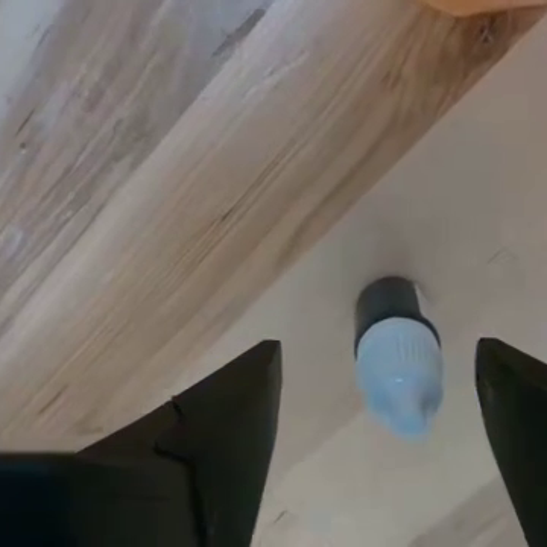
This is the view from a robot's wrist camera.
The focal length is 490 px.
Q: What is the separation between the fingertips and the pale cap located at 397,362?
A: About 12 millimeters
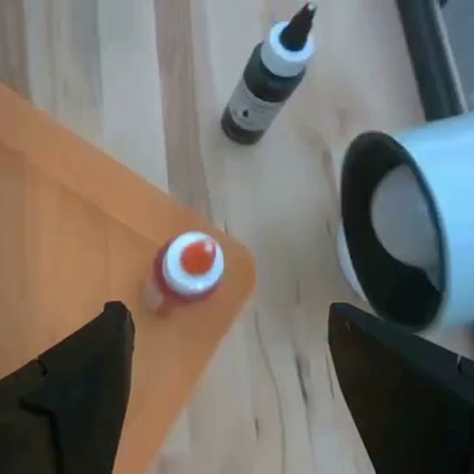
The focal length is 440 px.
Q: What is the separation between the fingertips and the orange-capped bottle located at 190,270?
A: About 88 millimeters
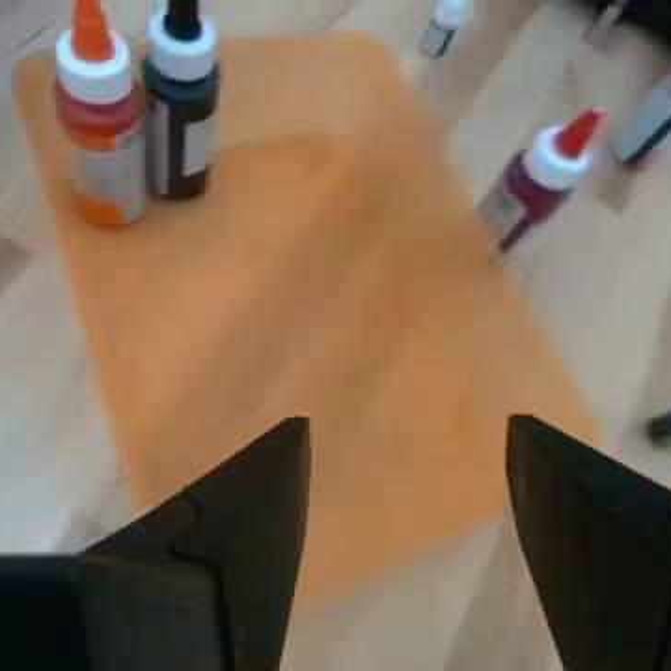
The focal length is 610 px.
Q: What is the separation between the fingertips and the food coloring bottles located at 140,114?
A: About 217 millimeters
